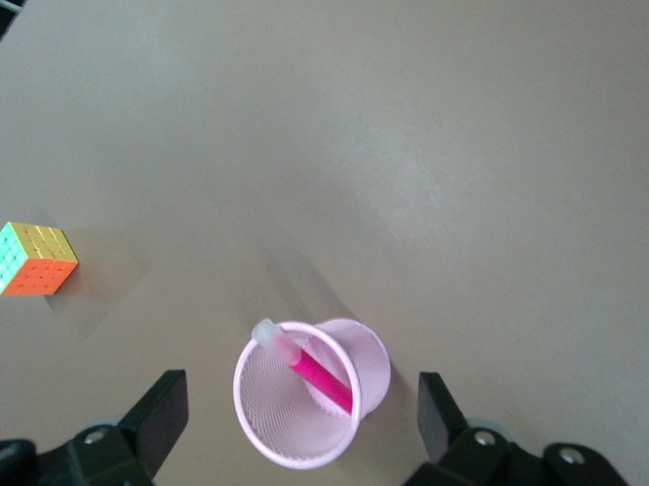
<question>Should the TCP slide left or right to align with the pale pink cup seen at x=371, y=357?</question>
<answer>Right.</answer>
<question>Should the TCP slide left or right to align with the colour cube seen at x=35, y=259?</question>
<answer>Left.</answer>
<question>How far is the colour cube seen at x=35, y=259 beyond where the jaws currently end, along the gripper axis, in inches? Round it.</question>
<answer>10 in.</answer>
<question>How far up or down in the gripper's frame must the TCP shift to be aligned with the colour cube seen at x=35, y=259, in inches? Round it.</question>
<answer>Up 1 in.</answer>
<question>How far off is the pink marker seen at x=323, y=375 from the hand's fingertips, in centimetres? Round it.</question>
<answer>12 cm.</answer>
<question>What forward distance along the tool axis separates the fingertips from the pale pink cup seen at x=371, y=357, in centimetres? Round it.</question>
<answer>13 cm.</answer>
